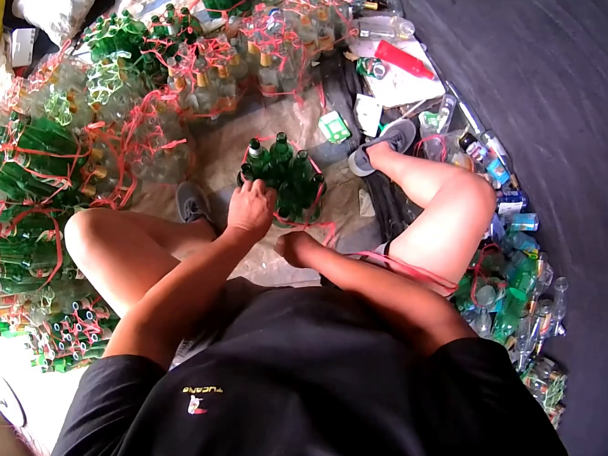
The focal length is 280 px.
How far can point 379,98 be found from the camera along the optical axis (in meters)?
0.938

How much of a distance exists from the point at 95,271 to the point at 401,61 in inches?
44.72

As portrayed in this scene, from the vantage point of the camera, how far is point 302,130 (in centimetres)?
92.3

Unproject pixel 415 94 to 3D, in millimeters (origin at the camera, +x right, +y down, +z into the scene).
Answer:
(444, -494, 937)

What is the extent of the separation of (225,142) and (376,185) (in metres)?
0.529

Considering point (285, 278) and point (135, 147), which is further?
point (285, 278)

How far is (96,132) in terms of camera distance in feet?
2.213

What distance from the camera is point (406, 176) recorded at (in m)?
0.648

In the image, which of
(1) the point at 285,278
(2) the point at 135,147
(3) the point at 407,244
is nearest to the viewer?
(3) the point at 407,244

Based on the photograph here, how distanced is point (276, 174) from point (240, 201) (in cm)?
22.8

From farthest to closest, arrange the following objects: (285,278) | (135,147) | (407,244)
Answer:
(285,278) > (135,147) > (407,244)

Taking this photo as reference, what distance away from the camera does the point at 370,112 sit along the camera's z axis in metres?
0.934

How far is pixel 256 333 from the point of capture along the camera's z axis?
29.9cm

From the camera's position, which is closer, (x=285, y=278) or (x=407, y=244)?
(x=407, y=244)

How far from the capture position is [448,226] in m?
0.466

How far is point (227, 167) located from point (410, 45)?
0.884 m

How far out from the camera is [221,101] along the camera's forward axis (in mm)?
832

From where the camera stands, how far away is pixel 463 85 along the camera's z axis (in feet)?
2.894

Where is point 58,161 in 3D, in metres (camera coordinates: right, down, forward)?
(-0.620, -0.161, 0.502)

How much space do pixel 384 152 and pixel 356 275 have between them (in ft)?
1.502

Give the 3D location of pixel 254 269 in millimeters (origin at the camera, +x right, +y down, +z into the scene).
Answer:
(-154, 133, 882)

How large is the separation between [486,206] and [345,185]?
20.67 inches
